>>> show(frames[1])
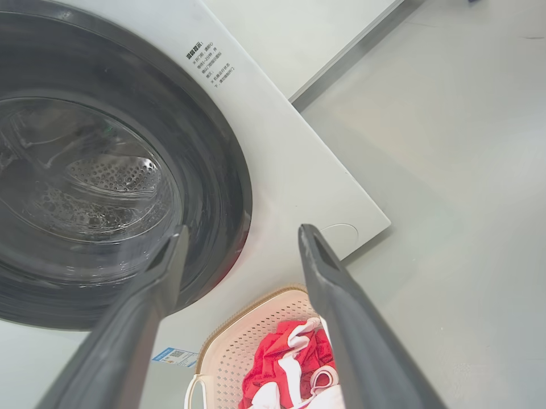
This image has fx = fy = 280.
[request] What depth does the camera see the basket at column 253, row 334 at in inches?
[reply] Its depth is about 20.4 in.
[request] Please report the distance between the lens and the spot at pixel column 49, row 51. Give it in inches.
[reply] Its depth is about 10.4 in.
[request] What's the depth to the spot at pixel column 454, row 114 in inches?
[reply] Approximately 24.9 in.
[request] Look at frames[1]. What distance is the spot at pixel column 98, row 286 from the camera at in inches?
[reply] About 17.2 in from the camera.
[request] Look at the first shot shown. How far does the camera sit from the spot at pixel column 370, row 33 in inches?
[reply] The camera is 38.1 in from the spot at pixel column 370, row 33.
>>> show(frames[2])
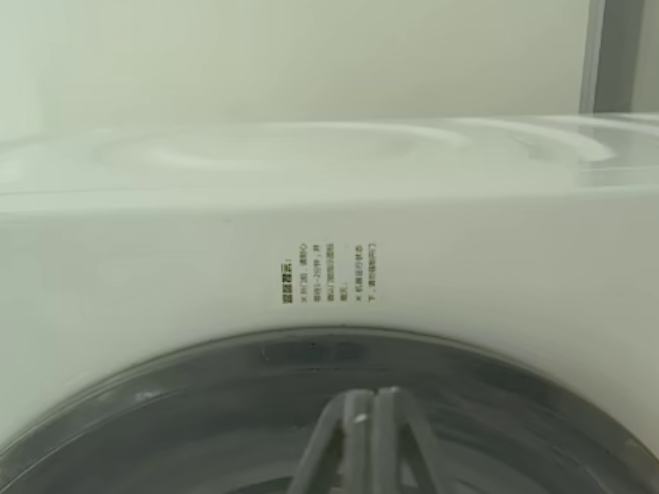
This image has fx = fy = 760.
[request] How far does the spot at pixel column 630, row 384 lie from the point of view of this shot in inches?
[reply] Approximately 15.5 in.
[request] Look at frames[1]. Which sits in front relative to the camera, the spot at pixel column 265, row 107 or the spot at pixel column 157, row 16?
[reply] It looks like the spot at pixel column 157, row 16 is nearer.
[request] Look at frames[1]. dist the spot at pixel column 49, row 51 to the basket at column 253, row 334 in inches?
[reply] It comes to 20.0 in.
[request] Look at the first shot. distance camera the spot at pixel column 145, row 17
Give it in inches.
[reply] Looks like 11.0 in.
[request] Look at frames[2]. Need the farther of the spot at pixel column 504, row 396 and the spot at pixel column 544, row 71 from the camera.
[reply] The spot at pixel column 544, row 71 is further.
